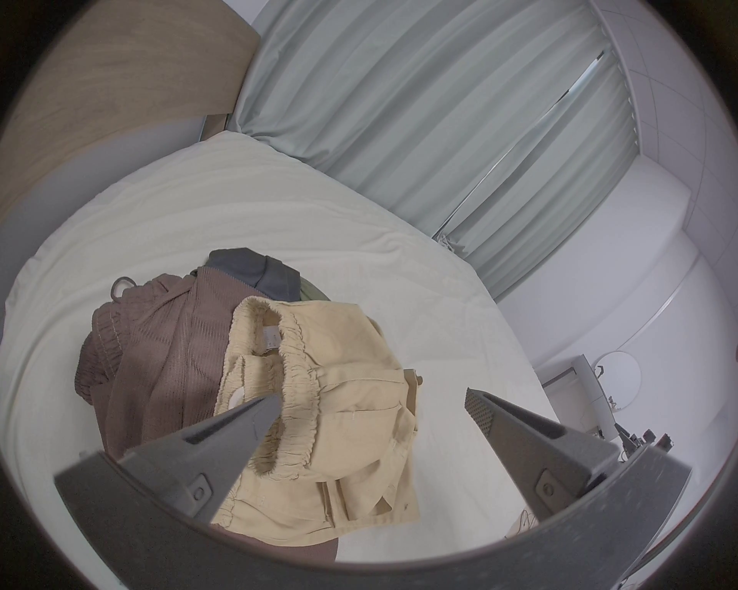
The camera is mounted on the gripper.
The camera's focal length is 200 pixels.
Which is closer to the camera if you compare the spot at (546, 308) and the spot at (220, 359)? the spot at (220, 359)
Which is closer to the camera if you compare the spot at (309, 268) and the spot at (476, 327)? the spot at (309, 268)
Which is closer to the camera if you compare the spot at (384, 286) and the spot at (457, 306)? the spot at (384, 286)
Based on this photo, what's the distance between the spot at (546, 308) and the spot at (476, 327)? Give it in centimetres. 170.9 cm
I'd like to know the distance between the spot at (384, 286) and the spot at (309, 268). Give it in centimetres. 21.6 cm
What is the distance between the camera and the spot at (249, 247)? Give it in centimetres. 33.0 cm
